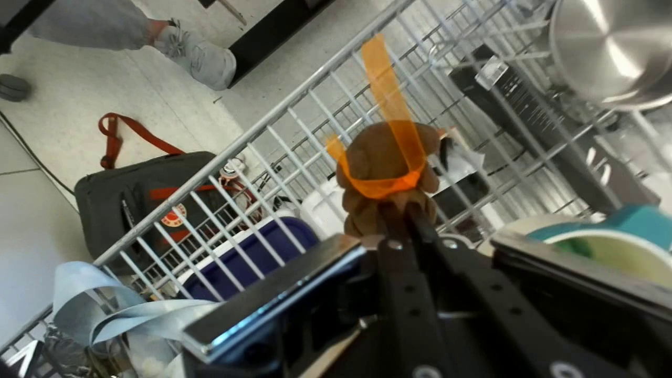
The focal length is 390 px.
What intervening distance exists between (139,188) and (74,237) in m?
0.254

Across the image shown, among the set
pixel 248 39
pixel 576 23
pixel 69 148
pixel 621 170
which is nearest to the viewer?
pixel 576 23

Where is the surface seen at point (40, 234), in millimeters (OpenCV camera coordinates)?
(-693, 103, 899)

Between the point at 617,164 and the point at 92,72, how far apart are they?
117.4 cm

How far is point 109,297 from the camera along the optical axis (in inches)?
12.47

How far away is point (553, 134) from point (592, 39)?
0.499m

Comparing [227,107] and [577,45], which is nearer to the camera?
[577,45]

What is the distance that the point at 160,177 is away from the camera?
903 millimetres

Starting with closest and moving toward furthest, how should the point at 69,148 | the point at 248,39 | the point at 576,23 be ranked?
1. the point at 576,23
2. the point at 248,39
3. the point at 69,148

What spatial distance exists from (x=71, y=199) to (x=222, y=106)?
48.5 cm

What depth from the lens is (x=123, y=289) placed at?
31.0cm

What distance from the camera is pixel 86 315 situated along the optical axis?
31.0cm

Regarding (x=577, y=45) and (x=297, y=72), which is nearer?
(x=577, y=45)

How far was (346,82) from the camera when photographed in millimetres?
994

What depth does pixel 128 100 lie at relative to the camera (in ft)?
3.196

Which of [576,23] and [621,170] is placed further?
[621,170]

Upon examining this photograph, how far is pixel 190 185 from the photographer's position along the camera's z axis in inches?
11.50

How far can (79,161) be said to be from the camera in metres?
1.021

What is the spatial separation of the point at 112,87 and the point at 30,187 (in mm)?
321

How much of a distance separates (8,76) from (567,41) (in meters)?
1.228

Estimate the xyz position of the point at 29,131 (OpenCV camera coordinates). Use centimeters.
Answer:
(-81.3, -15.5, 101.7)

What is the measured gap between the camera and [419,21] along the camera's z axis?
0.973 meters

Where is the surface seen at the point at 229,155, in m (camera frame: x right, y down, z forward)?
(-0.081, -0.026, 0.289)
